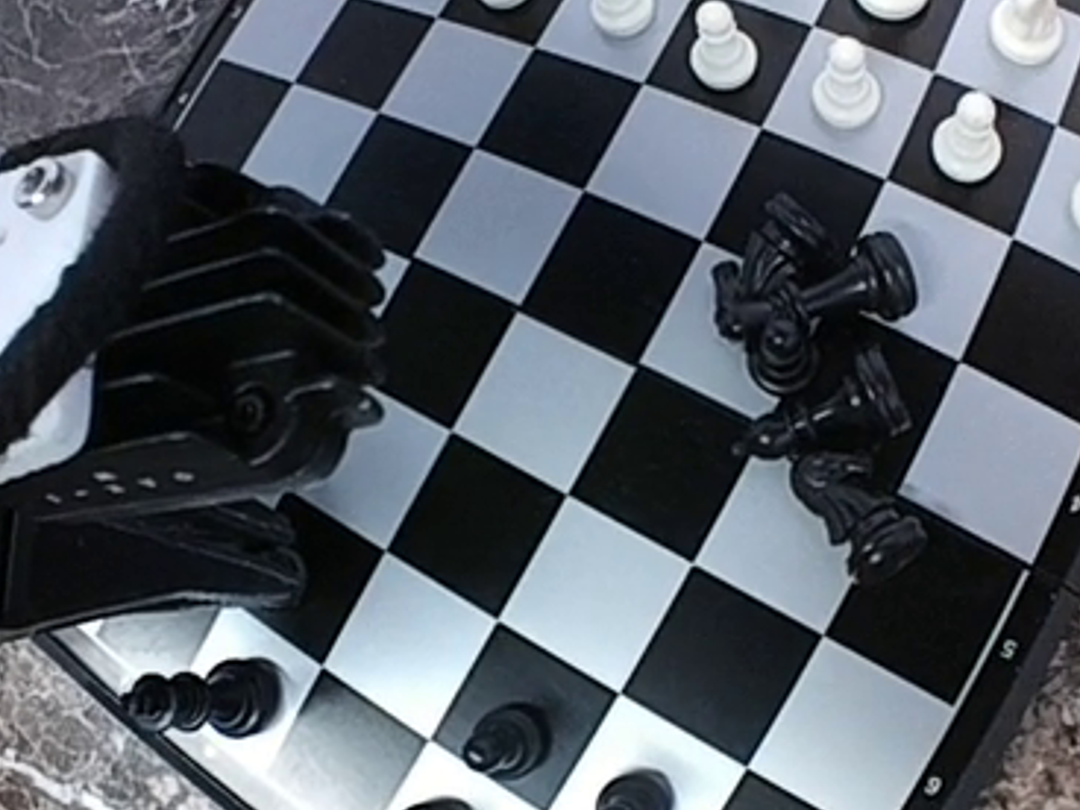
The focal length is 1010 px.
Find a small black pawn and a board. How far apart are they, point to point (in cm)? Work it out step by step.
Small black pawn: at (506, 746), depth ≈ 20.5 cm
Board: at (550, 535), depth ≈ 21.9 cm
Gap in the image plane ≈ 4.5 cm
Depth gap = 21.9 - 20.5 = 1.4 cm
Distance = sqrt(gap in the image plane^2 + depth gap^2) = sqrt(4.5^2 + 1.4^2) = 4.7 cm
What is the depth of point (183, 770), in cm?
24.0
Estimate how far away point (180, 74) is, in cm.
28.5
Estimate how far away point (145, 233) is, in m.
0.095
